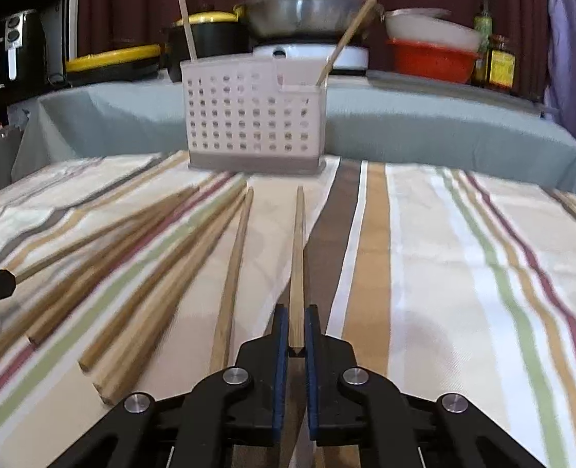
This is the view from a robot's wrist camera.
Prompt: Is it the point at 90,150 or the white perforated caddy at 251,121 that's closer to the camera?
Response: white perforated caddy at 251,121

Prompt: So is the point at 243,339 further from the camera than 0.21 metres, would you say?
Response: No.

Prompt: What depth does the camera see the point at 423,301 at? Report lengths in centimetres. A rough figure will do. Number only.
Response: 18

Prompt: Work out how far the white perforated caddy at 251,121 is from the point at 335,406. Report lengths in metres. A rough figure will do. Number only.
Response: 0.35

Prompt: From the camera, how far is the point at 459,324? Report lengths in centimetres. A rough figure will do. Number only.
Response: 15

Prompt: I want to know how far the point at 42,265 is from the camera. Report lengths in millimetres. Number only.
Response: 205

